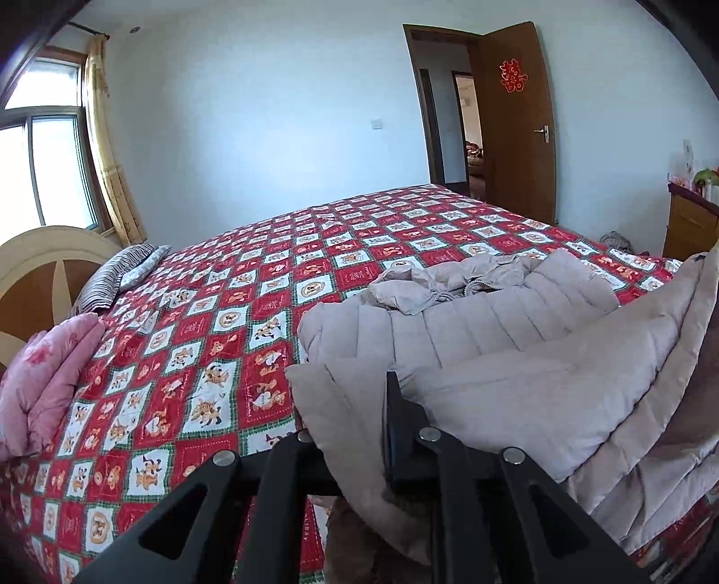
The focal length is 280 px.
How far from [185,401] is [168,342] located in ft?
0.702

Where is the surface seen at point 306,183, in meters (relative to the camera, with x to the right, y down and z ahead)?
(-0.445, -1.006, 2.027)

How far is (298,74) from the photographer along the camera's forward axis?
154.8 centimetres

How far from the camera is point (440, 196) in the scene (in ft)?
3.558

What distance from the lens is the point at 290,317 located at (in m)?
0.489

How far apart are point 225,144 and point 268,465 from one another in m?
2.331

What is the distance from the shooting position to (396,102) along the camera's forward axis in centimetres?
184.8

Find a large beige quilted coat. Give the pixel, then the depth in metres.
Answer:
[485, 333], 0.310 metres

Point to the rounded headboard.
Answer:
(41, 270)

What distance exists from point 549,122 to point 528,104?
270 millimetres

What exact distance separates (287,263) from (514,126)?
2.443m

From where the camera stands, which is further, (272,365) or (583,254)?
(583,254)

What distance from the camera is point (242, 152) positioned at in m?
1.755

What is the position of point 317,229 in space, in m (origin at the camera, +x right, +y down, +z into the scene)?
(-0.159, -0.285, 0.948)

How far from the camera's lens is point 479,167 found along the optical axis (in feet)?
12.754

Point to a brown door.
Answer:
(517, 117)

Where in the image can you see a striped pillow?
(113,279)

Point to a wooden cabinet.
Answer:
(692, 225)

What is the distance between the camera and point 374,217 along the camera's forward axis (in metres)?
0.959

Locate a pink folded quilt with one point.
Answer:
[41,382]

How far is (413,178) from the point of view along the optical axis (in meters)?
2.229

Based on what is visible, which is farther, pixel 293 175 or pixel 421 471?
pixel 293 175

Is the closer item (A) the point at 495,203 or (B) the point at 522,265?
(B) the point at 522,265
